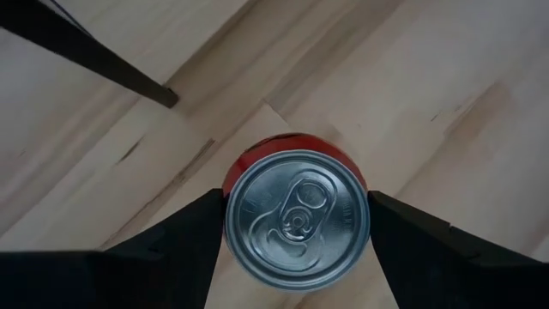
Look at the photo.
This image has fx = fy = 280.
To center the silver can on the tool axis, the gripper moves 0.2cm to the left and 0.1cm down.
